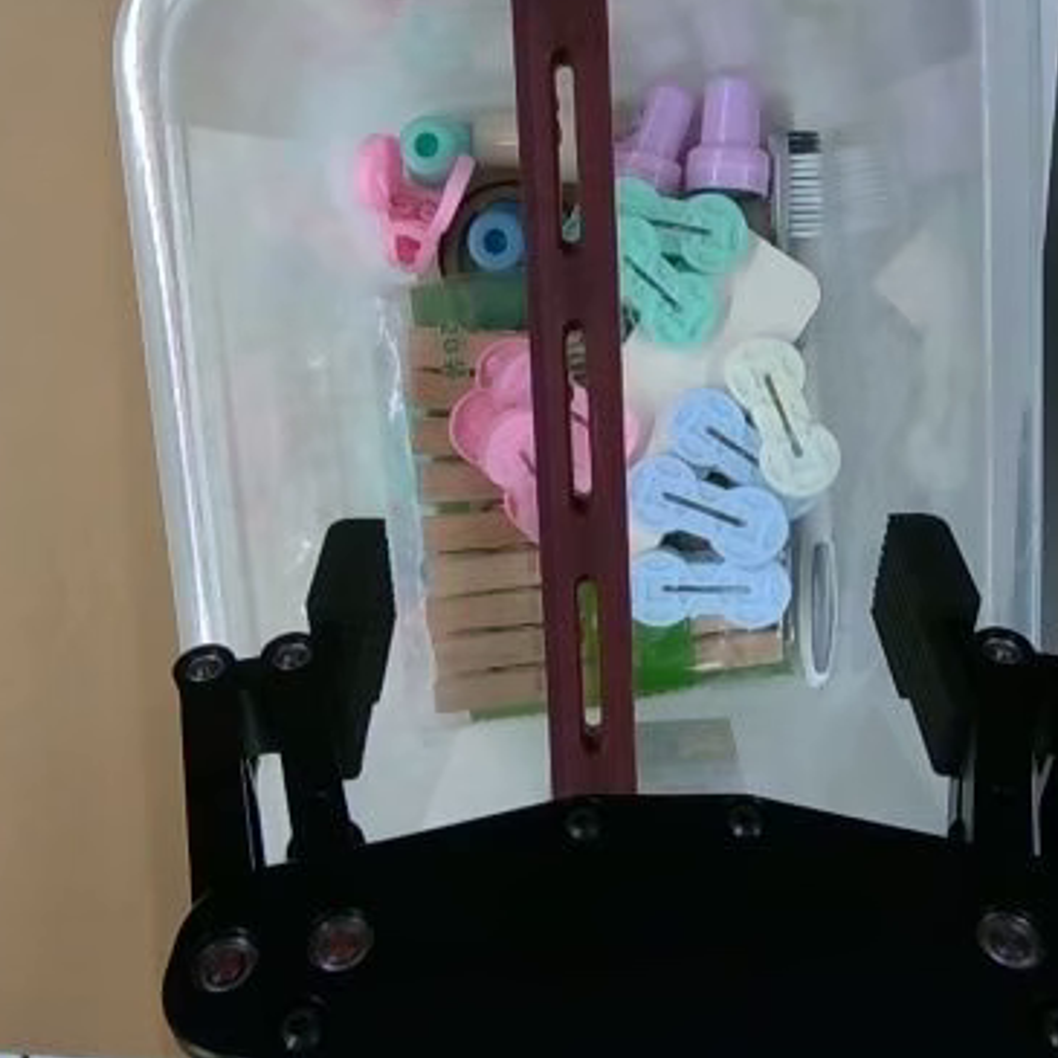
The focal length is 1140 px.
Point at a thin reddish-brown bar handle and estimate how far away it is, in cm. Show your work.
Position in the image: (557, 1)
Opposite edges: (530, 339), (617, 335)
Apparent size = sqrt((617 - 530)^2 + (339 - 335)^2) = 87 px
Real size: about 1.7 cm
Distance from the camera = focal length * real size / apparent size = 1140 * 1.7 / 87 = 22.3 cm
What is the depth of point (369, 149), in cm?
36.8
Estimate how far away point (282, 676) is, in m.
0.153
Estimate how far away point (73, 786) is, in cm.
49.1
